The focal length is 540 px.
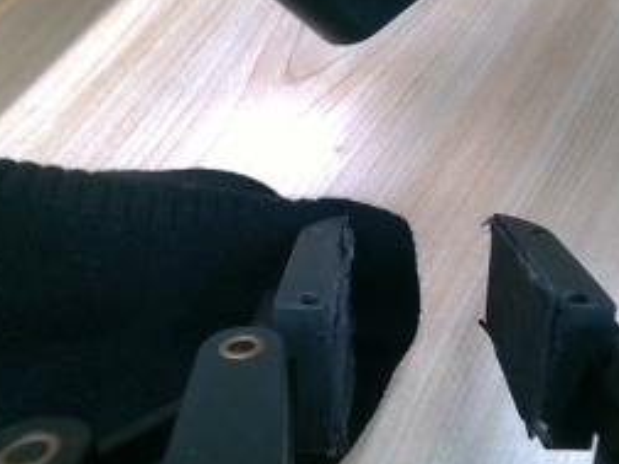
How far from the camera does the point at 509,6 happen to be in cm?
17.3

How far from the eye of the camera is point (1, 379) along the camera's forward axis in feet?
0.288

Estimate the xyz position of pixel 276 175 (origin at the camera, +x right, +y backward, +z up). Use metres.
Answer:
(-0.009, -0.152, 0.016)

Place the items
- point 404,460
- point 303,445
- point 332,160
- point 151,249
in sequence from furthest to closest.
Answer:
point 332,160
point 404,460
point 151,249
point 303,445

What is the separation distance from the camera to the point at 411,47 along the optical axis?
0.166 metres

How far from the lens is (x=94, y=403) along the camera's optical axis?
92mm

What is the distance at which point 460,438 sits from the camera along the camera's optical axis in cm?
13.4

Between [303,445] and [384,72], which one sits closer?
[303,445]

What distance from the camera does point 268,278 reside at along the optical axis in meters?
0.102

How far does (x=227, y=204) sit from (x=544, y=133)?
111 mm

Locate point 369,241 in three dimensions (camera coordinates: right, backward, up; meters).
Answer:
(0.012, -0.106, -0.002)

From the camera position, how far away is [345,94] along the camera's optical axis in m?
0.160

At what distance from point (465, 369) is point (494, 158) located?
6.3 centimetres

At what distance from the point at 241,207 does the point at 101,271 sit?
25 millimetres

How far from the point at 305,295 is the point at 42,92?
11.8 centimetres

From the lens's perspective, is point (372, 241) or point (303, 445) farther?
point (372, 241)

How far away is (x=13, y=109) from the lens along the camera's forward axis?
0.503ft

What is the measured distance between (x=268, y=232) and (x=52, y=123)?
0.087 metres

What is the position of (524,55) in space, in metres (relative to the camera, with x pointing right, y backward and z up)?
(0.070, -0.167, 0.058)

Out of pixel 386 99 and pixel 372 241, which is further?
pixel 386 99

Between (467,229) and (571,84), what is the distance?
6.4 cm

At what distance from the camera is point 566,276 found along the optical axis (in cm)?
7.5

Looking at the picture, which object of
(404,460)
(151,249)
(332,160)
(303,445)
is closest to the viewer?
(303,445)
